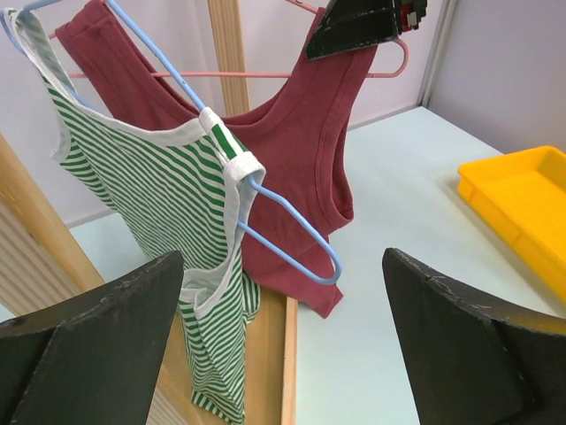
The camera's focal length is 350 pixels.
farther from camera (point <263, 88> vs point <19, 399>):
point <263, 88>
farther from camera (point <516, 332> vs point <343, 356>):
point <343, 356>
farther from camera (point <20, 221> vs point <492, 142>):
point <492, 142>
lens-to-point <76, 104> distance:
28 cm
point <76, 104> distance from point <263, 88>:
52 cm
